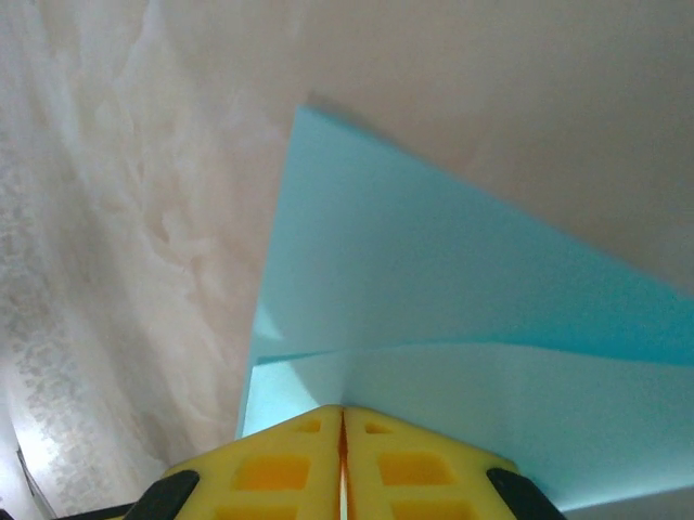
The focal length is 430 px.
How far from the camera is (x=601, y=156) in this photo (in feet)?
0.162

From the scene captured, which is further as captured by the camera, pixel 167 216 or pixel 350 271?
pixel 167 216

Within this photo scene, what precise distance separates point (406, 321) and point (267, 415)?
5.9 centimetres

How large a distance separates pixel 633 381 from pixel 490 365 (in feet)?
0.060

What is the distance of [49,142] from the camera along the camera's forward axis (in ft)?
0.578

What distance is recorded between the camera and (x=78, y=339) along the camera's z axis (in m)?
0.229

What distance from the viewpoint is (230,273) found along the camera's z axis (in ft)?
0.360

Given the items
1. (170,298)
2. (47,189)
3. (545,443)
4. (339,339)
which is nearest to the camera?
(545,443)

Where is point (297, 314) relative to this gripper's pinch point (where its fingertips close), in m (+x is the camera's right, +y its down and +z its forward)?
(-0.011, -0.024, 0.000)

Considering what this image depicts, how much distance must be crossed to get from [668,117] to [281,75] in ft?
0.201

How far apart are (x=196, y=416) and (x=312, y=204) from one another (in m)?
0.104

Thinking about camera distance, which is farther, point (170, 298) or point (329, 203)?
point (170, 298)

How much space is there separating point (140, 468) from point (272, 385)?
156 millimetres

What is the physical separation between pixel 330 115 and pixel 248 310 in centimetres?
5.5

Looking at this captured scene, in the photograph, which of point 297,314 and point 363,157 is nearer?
point 363,157

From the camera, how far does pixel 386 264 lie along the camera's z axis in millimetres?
72

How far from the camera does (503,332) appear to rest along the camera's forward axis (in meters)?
0.062

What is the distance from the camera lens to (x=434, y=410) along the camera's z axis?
0.074m

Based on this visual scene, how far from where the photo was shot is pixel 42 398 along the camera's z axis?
1.180ft

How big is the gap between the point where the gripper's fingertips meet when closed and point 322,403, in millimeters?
8

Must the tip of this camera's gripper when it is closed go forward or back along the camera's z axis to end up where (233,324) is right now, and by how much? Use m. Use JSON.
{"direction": "forward", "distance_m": 0.022}

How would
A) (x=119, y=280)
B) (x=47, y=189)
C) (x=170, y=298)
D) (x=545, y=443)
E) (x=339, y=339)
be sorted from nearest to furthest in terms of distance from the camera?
(x=545, y=443) → (x=339, y=339) → (x=170, y=298) → (x=119, y=280) → (x=47, y=189)

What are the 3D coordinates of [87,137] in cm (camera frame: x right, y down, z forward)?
(-9.1, -4.5, 14.8)

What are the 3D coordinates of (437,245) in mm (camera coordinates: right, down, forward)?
(14, -3, 65)

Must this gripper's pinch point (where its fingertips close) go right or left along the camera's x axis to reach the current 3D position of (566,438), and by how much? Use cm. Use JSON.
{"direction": "right", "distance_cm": 3.0}

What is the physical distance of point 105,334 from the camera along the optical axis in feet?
0.638

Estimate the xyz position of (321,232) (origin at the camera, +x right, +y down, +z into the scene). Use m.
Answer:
(-0.005, -0.006, 0.082)
